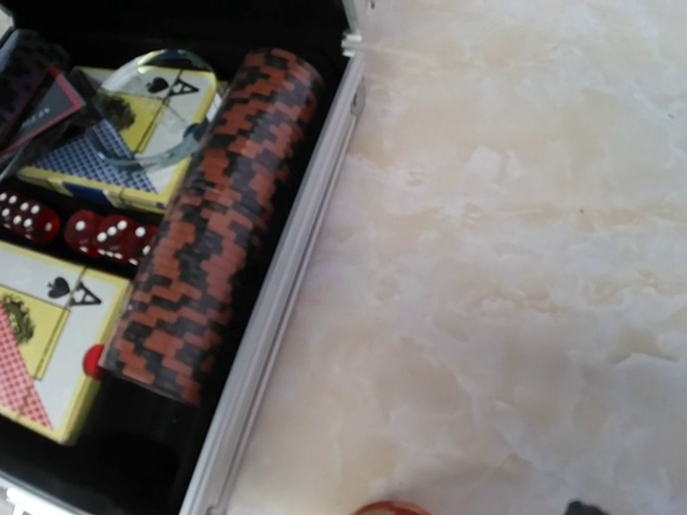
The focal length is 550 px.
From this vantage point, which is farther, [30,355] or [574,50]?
[574,50]

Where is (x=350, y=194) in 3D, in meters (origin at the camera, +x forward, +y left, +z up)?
(0.232, -0.005, 0.027)

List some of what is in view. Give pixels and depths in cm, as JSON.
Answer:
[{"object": "tabletop", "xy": [514, 215], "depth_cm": 21.8}]

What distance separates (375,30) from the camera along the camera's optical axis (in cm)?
27.1

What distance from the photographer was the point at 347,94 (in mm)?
214

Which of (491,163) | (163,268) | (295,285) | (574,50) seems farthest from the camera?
(574,50)

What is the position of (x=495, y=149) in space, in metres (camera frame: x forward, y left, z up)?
(0.232, -0.069, 0.047)

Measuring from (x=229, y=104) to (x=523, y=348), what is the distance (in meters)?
0.144

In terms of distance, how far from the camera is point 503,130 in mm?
236

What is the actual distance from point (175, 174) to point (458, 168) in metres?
0.118

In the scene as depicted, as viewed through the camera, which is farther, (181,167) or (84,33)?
(84,33)

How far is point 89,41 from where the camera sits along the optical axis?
0.798 feet

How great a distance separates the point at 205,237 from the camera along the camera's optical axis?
180 millimetres

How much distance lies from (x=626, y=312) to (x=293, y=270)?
12.8 cm

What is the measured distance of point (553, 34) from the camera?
25.7 centimetres

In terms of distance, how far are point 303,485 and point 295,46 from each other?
0.172 meters

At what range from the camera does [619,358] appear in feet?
0.621

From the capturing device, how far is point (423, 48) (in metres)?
0.262
